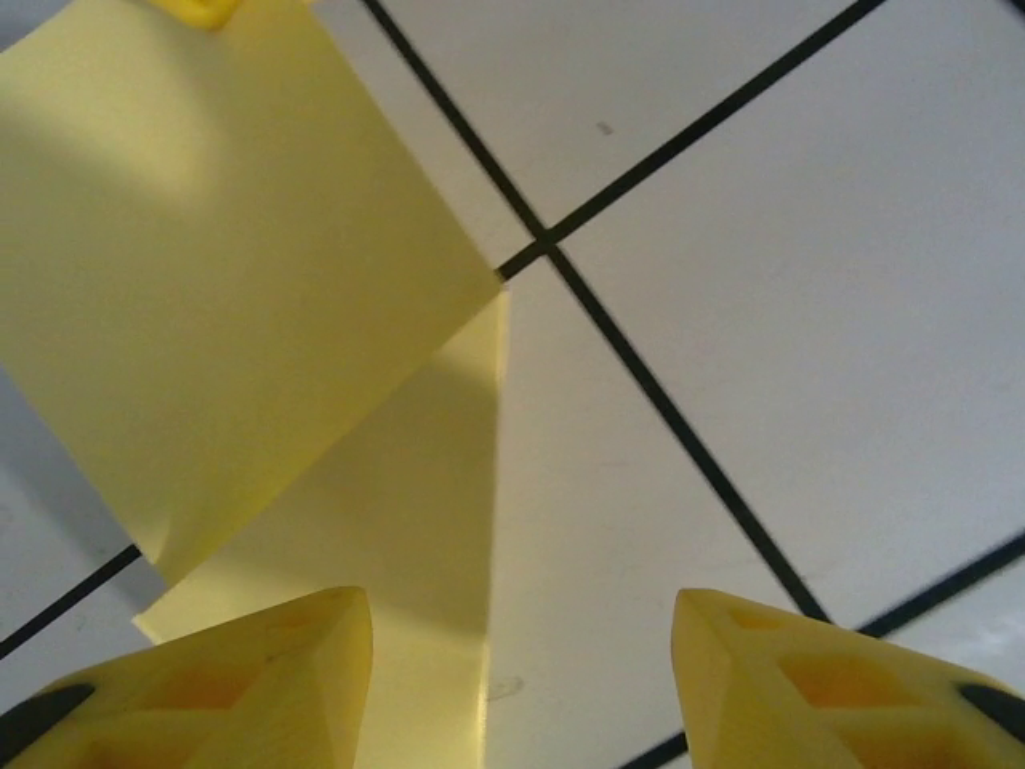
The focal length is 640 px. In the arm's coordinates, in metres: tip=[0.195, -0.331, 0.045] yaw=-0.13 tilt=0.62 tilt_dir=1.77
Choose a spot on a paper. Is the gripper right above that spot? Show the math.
Paper: at (241, 273)
Where the gripper would land: (559, 575)
Gap right in the picture: about -0.052 m
Gap up in the picture: about 0.057 m
Picture right, in the arm's axes = (cos(yaw), sin(yaw)) = (cos(-0.13), sin(-0.13)) = (0.992, -0.130)
Picture up, in the arm's axes = (-sin(yaw), cos(yaw)) = (0.130, 0.992)
Move = gap right * picture right + gap up * picture up = -0.052 * (0.992, -0.130) + 0.057 * (0.130, 0.992) = (-0.044, 0.063) m
Goal = tip + move = (0.195, -0.331) + (-0.044, 0.063) = (0.151, -0.268) m
Distance to move = sqrt((-0.044)^2 + 0.063^2) = 0.077 m
Lined up (within 0.02 m)? 0.077 >= 0.02, so no
